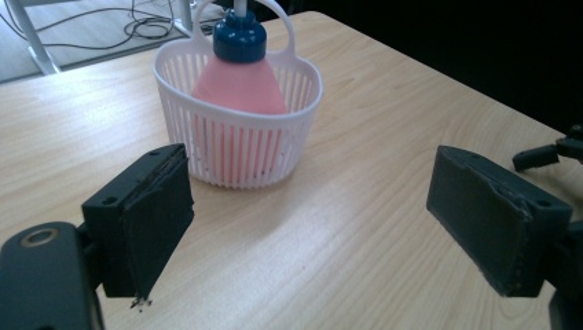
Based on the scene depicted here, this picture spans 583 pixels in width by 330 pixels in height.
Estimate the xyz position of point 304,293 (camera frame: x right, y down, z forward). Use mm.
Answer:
(10, 95, 219)

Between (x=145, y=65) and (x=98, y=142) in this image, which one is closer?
(x=98, y=142)

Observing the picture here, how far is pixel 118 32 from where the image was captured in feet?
5.640

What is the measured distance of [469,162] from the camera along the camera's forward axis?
0.086 m

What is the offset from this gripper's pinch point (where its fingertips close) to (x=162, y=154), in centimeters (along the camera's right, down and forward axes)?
(-4.9, -0.5, -2.2)

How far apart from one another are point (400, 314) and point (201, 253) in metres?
0.156

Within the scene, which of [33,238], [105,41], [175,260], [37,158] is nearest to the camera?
[33,238]

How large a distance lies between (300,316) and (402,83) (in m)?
0.373

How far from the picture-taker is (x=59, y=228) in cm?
6.5

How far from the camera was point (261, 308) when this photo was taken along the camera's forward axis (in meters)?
0.208

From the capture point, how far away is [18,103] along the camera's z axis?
31.6cm

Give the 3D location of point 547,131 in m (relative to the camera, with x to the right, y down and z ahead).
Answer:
(0.362, -0.048, 0.418)

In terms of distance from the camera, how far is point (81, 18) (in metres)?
1.769

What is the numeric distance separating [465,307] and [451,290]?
14 millimetres

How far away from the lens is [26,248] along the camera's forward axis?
60 millimetres

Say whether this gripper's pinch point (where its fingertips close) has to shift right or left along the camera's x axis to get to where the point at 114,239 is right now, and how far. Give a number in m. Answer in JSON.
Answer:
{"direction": "left", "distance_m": 0.049}

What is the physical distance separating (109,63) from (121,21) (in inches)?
70.51

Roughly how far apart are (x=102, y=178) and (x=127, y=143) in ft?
0.151

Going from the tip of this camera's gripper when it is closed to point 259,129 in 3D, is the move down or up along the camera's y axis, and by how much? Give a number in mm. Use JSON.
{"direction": "up", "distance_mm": 27}

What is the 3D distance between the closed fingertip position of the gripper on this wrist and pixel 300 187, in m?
0.176

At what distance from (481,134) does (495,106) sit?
0.292 ft

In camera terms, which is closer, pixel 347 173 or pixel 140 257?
pixel 140 257

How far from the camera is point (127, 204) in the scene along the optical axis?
0.068 meters

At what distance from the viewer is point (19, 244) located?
6.1cm

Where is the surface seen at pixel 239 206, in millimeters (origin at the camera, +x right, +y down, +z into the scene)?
(-45, 37, 263)

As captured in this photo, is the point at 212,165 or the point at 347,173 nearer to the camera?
the point at 212,165

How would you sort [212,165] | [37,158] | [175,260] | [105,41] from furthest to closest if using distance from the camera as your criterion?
[105,41] > [37,158] > [212,165] > [175,260]
